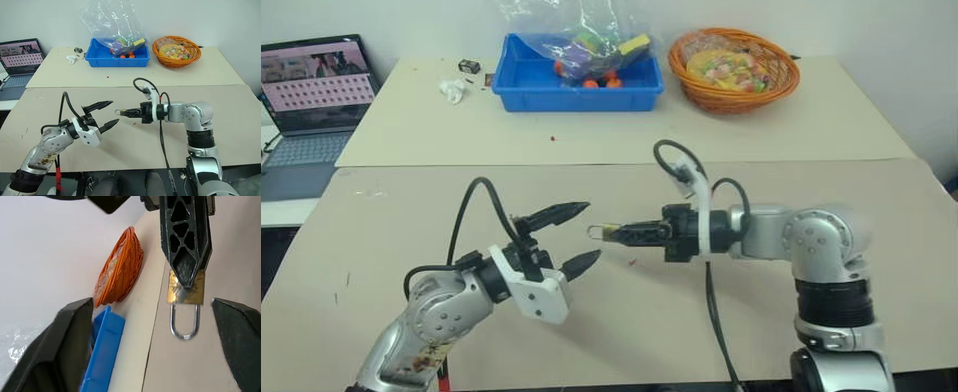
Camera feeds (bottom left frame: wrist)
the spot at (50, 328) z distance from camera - 7 centimetres
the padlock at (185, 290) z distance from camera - 12 centimetres
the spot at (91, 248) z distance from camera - 79 centimetres
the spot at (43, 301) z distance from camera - 66 centimetres
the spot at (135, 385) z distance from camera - 33 centimetres
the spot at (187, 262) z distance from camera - 12 centimetres
